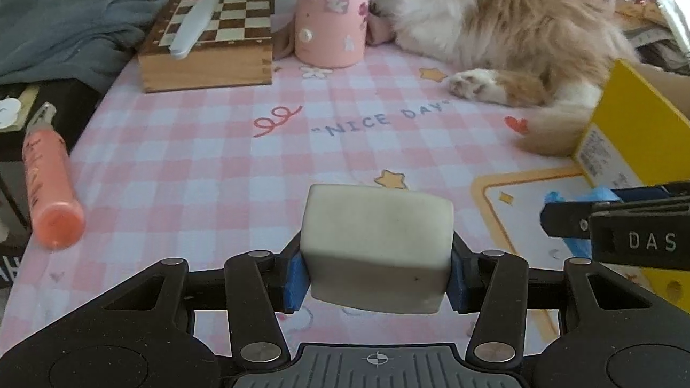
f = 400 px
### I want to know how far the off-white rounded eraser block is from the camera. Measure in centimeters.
11.8 cm

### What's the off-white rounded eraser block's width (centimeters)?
4.6 cm

